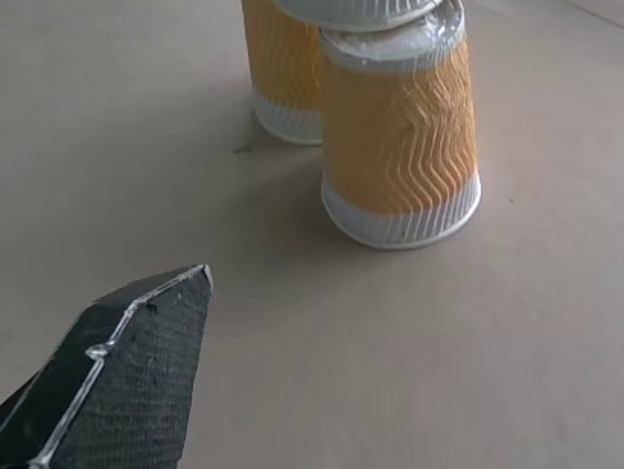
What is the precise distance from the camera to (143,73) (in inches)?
13.89

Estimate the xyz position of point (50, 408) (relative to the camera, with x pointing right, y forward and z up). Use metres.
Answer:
(-0.026, 0.064, -0.018)

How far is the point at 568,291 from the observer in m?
0.22

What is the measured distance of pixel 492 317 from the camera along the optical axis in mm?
218

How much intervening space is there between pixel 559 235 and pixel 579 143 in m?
0.06

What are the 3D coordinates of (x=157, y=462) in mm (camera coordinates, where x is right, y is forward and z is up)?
(-20, 81, -30)

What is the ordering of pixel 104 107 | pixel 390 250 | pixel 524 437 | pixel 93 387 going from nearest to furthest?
pixel 93 387, pixel 524 437, pixel 390 250, pixel 104 107

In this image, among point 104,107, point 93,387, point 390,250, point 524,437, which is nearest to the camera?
point 93,387

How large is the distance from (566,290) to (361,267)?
8.0 cm

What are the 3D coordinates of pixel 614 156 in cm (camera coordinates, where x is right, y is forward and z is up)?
(13.6, 25.7, 3.5)

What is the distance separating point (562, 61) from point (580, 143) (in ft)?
0.21

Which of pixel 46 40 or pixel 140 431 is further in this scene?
pixel 46 40

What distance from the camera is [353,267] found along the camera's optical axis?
24.3cm

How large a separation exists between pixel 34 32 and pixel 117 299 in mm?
379

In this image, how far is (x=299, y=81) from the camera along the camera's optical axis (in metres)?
0.27

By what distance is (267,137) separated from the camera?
0.989 feet

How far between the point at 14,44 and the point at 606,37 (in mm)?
359

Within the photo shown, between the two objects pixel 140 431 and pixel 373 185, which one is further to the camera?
pixel 373 185

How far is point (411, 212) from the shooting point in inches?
9.14

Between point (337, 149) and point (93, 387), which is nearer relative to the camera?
point (93, 387)

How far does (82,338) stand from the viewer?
7.3 centimetres

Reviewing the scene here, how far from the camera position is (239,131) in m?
0.31

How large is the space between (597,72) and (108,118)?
0.852ft
